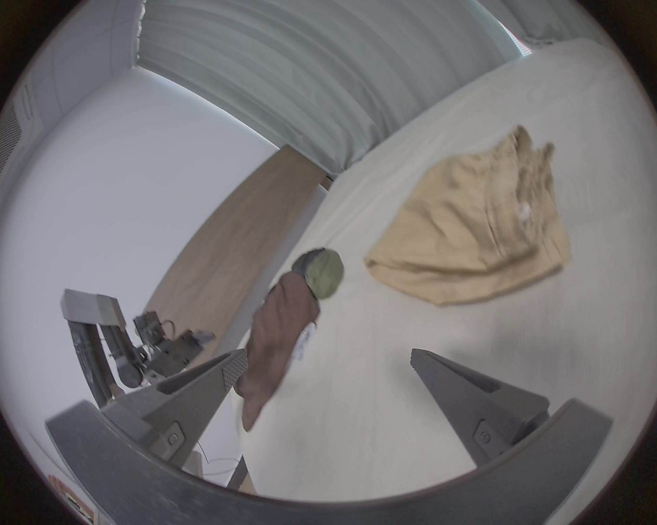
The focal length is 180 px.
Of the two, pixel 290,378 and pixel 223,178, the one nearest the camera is pixel 290,378.
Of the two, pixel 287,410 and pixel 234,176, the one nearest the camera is pixel 287,410.
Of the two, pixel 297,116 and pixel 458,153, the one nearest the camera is pixel 458,153.
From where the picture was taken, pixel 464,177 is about 7 inches away.
